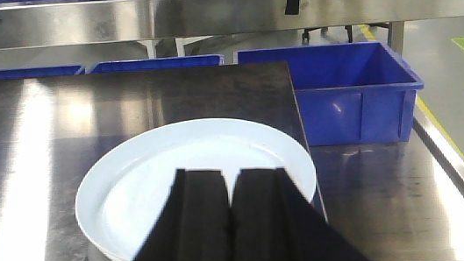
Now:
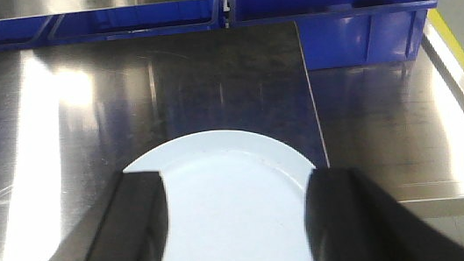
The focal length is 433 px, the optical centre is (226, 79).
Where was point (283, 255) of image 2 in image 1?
hidden
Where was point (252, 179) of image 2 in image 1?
[238, 157]
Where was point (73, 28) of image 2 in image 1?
hidden
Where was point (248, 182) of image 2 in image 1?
[235, 160]
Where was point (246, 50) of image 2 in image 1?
[241, 77]
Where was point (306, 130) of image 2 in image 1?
[290, 127]
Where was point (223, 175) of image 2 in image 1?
[212, 155]
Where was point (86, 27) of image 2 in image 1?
hidden
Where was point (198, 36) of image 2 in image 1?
[200, 69]
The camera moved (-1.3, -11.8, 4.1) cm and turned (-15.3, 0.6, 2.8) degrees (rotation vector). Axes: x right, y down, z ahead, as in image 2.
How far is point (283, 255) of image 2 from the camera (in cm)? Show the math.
Same point in image 1: hidden, so can't triangulate
Depth by eye ≈ 30.4 cm
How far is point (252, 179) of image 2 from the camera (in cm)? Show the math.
Same point in image 1: (238, 157)
Lens distortion: small
Corrected for the turn = (238, 157) rotated by (15.3, -0.6, -2.8) degrees = (234, 40)
Disparity in y = 40 - 179 = -139 px
Pixels from centre = 40 - 79 = -39 px
Depth = (focal length · move down - pixels from centre · move ahead) / disparity = (433 · (-11.8) - (-39) · 4.1) / (-139) = (-5109.4 - (-159.9)) / (-139) = -4949.5 / (-139) = 35.6 cm
